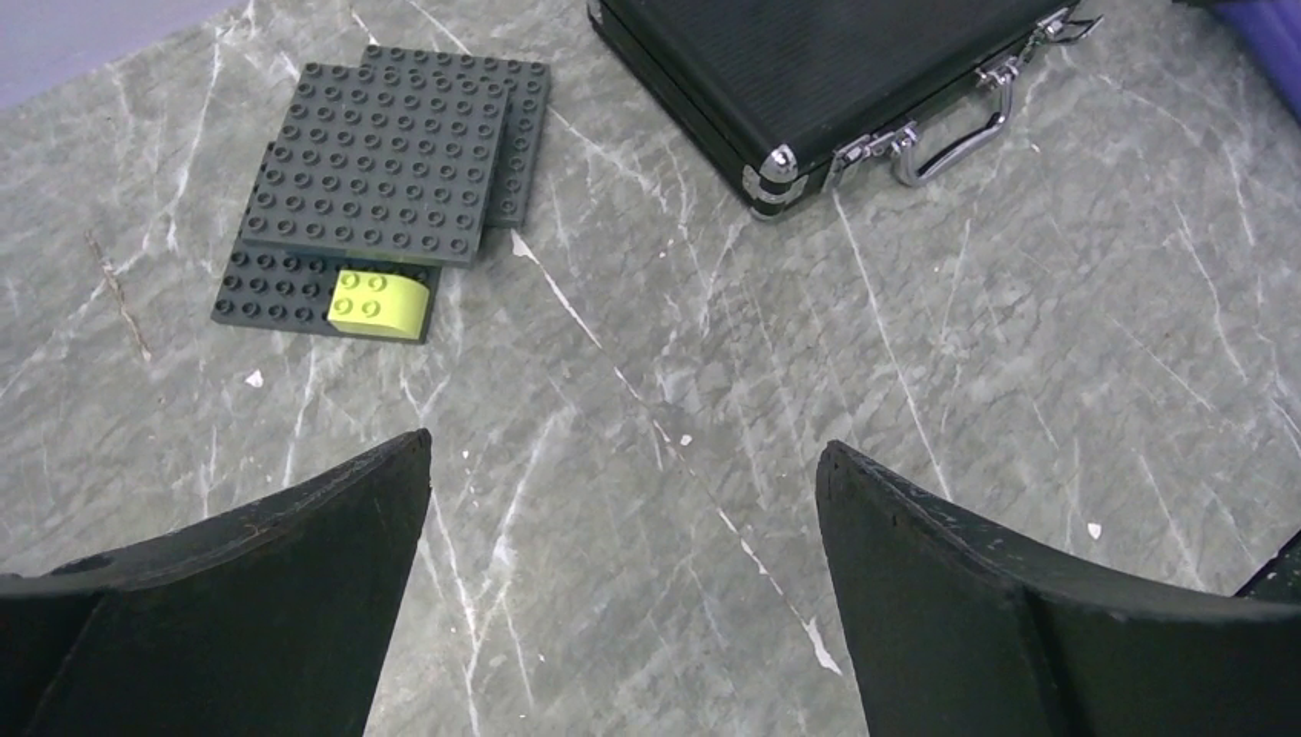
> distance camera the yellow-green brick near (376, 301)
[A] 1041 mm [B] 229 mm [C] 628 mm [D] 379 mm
D
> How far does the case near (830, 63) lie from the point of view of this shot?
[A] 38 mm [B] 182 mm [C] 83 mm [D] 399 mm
D
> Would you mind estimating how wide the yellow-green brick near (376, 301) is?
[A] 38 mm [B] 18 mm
A
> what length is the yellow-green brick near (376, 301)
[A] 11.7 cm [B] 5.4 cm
B
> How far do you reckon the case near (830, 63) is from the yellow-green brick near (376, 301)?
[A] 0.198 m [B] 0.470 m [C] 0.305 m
C
